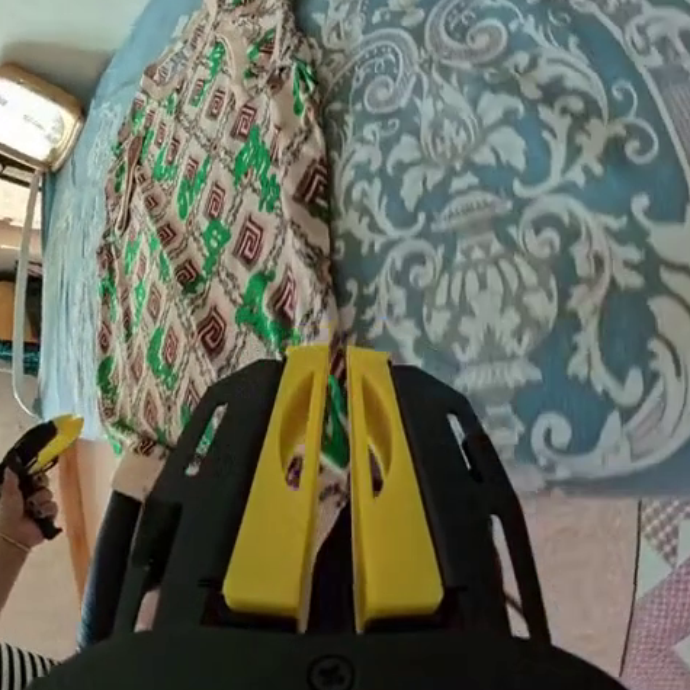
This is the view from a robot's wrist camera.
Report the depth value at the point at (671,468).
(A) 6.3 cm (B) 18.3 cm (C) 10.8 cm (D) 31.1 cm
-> (B)
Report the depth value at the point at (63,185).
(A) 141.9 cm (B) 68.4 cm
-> (A)
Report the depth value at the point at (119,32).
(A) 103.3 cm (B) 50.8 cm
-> (A)
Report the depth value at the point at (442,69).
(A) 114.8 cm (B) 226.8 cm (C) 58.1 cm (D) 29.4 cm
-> (D)
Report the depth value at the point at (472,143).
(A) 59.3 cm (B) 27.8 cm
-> (B)
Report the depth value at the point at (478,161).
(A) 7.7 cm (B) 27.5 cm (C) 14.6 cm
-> (B)
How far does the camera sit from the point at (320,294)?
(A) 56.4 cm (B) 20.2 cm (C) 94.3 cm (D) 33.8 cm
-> (D)
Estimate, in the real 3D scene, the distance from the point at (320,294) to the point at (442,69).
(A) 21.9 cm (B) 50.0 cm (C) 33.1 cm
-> (A)
